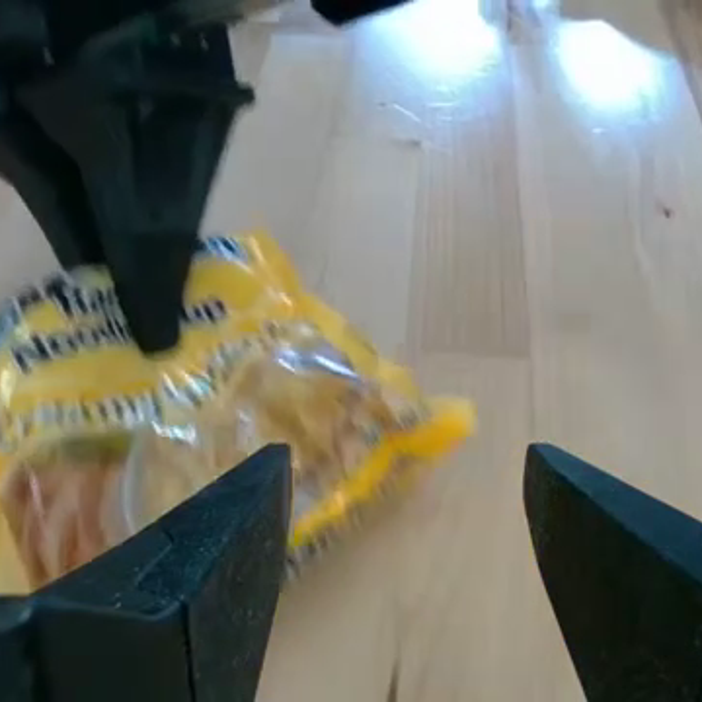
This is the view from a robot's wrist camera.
**Forward distance along the gripper's pointing direction, fingertips to the yellow Maruchan packet?**
Around 4.7 cm

**Relative to where the hand is now, is the yellow Maruchan packet left or right?**
Left

